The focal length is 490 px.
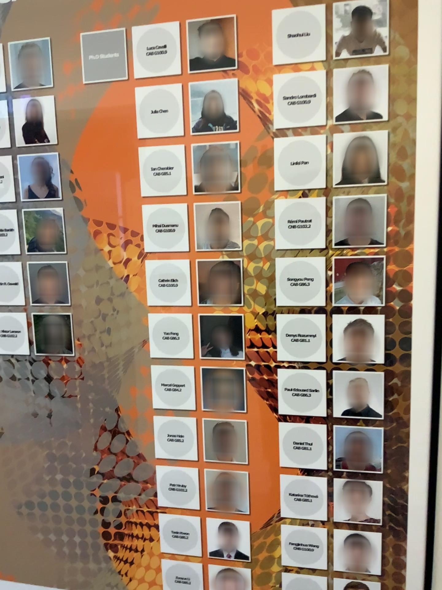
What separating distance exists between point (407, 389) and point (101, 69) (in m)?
0.68

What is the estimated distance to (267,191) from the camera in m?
0.74

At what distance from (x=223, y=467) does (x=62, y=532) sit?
35 centimetres

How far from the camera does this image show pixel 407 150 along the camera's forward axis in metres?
0.69

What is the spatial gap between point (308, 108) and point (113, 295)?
42cm

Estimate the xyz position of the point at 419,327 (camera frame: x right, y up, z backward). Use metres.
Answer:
(0.29, -0.06, -0.73)

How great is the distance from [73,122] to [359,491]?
745 mm

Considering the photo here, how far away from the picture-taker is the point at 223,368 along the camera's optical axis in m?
0.80

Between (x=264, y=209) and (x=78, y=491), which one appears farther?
(x=78, y=491)

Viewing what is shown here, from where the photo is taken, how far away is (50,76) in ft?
2.59

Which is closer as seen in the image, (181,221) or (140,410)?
(181,221)

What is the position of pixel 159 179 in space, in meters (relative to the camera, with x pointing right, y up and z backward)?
(-0.10, 0.17, -0.77)

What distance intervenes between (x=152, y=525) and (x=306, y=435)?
33 cm

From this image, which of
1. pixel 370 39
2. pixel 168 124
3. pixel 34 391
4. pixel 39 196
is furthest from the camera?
pixel 34 391

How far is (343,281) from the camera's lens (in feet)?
2.42

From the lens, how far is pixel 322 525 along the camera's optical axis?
31.5 inches

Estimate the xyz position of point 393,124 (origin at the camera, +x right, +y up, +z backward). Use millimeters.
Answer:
(245, 231, -693)

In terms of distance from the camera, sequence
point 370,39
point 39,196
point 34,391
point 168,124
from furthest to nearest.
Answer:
point 34,391 → point 39,196 → point 168,124 → point 370,39

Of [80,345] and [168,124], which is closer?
[168,124]

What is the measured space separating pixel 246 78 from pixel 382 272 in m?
0.35

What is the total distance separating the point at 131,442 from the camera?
33.5 inches

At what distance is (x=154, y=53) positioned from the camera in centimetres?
75

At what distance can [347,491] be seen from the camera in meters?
0.78
